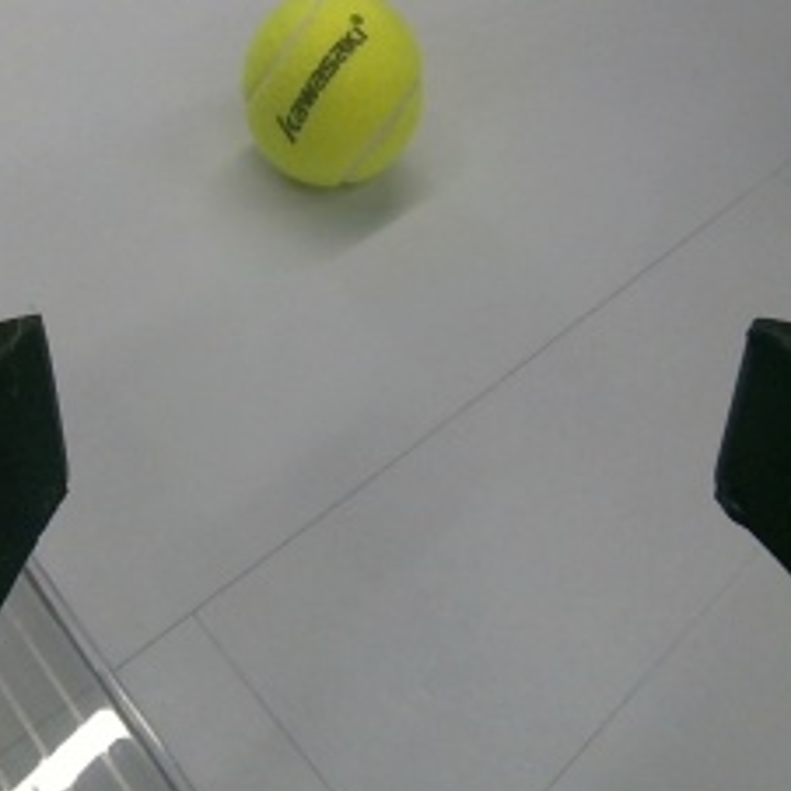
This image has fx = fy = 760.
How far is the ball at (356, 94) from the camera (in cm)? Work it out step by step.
Actual span ≈ 6.0 cm
Opposite edges: (246, 94), (421, 94)
Span in the image = 421 - 246 = 175 px
Distance from the camera = focal length × actual span / span in the image = 760 × 6.0 / 175 = 26.1 cm
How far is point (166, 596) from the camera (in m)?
0.195
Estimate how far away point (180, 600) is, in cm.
19.5
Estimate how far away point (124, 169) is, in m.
0.284
